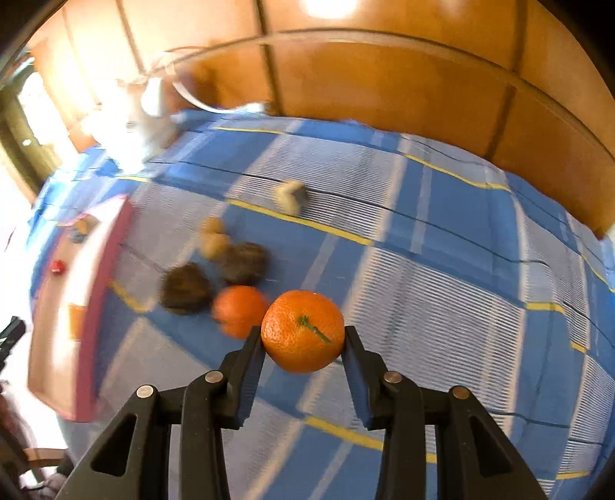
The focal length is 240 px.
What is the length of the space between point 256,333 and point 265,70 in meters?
0.440

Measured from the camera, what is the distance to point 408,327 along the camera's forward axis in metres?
0.171

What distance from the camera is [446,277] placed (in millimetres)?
188

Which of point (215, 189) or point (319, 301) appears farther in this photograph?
point (215, 189)

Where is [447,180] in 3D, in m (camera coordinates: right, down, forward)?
(0.188, -0.115, 0.250)

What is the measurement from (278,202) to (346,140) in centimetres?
15.3

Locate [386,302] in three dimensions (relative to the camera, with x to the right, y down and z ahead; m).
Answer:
(0.069, 0.028, 0.184)

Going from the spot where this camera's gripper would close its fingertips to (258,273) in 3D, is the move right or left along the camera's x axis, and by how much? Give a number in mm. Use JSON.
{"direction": "left", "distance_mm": 38}

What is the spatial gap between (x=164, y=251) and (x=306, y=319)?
20.7 cm

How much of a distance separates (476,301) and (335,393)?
5.88 inches

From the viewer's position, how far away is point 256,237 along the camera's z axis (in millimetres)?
230

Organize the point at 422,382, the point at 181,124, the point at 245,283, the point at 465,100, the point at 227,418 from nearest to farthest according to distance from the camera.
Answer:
the point at 227,418
the point at 422,382
the point at 245,283
the point at 465,100
the point at 181,124

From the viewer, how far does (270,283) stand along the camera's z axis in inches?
8.01

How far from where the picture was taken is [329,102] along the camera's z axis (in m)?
0.334

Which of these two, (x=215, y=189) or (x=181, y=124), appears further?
(x=181, y=124)

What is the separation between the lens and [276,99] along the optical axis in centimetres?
36.4

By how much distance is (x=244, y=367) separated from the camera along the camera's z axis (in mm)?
83

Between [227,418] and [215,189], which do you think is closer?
[227,418]

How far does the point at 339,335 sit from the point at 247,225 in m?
0.171

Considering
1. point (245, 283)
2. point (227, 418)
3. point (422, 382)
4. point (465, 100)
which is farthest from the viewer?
point (465, 100)

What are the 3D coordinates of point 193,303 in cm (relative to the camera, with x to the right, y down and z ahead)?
(-9.0, 2.9, 17.8)

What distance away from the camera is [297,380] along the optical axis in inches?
6.29

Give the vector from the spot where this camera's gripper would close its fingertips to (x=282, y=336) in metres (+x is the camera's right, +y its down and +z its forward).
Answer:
(-0.010, -0.006, -0.028)

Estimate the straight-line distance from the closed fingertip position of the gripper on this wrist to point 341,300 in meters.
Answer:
0.068

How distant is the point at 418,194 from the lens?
0.786 ft

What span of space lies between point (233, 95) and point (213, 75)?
0.070m

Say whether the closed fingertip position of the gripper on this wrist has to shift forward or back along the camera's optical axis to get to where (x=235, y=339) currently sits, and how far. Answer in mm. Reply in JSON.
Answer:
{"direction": "forward", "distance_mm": 51}
